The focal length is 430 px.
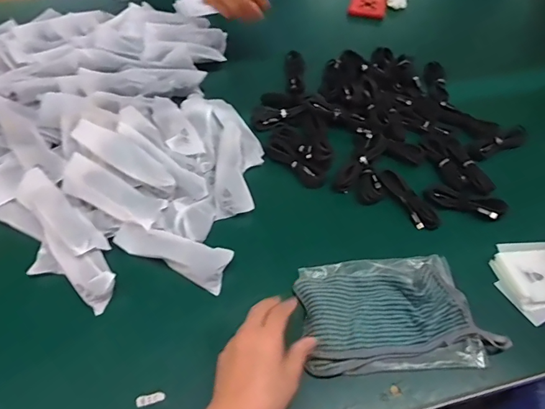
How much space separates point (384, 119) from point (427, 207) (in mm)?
174

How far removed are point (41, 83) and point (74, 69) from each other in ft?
0.185

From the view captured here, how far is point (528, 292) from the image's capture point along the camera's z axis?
0.542 metres

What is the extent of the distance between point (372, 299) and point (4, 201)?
512 mm

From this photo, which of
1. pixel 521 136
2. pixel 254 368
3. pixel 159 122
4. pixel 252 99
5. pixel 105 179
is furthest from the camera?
pixel 252 99

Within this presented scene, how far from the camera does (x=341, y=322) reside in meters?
0.514

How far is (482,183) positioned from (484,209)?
42mm

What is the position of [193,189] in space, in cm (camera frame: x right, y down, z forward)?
(-11.1, -2.2, 60.9)

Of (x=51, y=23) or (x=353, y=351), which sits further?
(x=51, y=23)

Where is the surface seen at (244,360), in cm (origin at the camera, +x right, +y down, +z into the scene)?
(-2.5, 14.1, 39.0)

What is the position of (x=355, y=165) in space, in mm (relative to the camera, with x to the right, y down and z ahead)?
(126, -60, 655)

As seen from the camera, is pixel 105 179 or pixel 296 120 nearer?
pixel 105 179

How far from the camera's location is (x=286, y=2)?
106.7 centimetres

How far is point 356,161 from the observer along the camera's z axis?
2.158ft

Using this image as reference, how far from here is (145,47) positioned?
31.63 inches

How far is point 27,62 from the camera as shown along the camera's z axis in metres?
0.747

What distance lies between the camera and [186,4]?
3.204 ft

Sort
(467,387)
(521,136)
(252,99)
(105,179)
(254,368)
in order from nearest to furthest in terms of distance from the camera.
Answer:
(254,368), (467,387), (105,179), (521,136), (252,99)

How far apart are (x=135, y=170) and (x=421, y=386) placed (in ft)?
1.475

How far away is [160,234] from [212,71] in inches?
17.16

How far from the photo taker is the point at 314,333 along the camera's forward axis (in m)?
0.498

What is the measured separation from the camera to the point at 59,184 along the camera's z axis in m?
0.605
